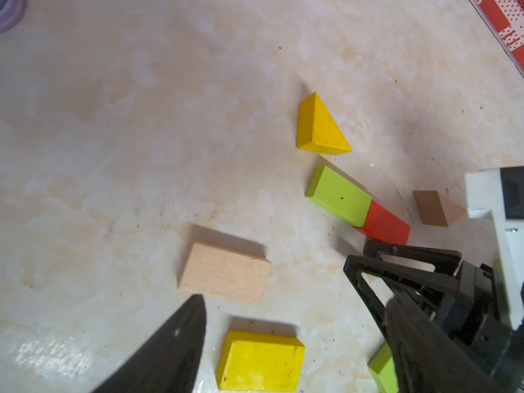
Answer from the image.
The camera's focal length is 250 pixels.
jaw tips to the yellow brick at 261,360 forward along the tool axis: 0.041 m
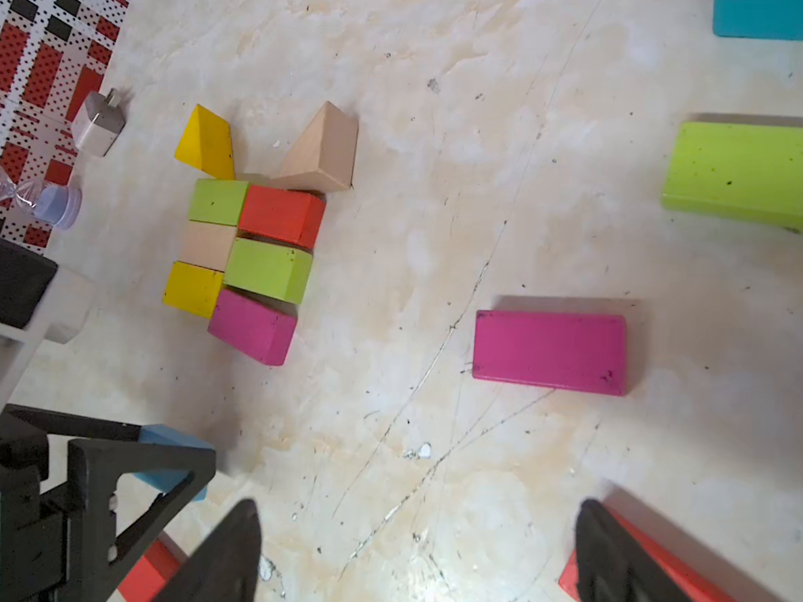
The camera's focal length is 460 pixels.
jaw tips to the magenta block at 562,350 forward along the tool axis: 0.086 m
